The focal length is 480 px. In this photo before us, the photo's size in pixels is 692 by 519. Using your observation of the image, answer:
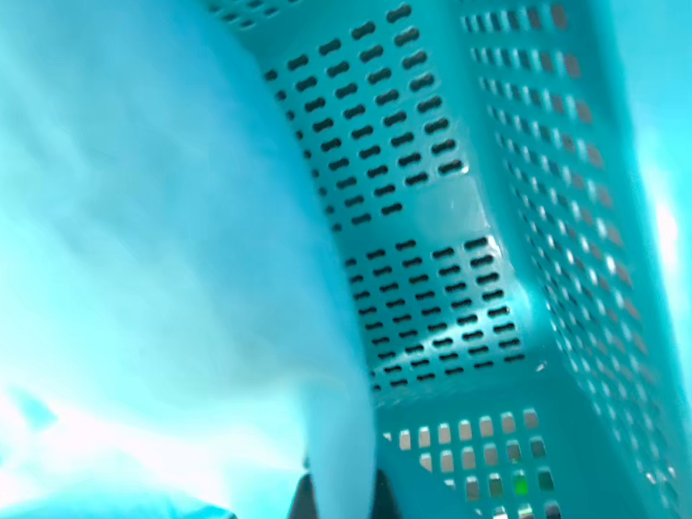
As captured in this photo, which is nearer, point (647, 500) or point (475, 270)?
point (647, 500)

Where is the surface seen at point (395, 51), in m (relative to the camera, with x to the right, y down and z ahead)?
(0.019, -0.076, 0.186)

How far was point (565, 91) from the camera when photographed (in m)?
0.121

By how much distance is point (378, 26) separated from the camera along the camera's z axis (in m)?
0.183

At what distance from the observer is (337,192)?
0.700 feet

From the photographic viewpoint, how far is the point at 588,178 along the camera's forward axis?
0.421ft

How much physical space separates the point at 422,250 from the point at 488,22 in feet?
0.317

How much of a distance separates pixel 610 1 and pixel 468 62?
0.089 meters

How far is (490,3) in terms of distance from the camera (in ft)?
0.470

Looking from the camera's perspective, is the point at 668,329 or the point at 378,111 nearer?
the point at 668,329

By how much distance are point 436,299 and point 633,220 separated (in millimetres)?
123

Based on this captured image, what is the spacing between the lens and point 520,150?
0.549 ft

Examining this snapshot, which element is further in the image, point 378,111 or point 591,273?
point 378,111

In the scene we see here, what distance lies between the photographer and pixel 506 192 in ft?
0.654

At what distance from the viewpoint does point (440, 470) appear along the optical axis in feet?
0.756

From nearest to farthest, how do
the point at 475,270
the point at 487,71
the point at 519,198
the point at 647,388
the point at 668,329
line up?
the point at 668,329, the point at 647,388, the point at 487,71, the point at 519,198, the point at 475,270

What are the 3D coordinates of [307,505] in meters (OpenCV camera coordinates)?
(-0.007, 0.039, 0.083)

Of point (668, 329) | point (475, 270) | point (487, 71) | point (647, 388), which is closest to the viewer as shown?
point (668, 329)

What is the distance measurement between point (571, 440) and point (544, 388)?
0.99 inches

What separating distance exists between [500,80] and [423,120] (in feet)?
0.140

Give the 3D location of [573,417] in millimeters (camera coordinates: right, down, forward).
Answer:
(98, 64, 218)

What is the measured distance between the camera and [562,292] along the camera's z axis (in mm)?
186

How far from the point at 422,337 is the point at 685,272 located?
0.139 m
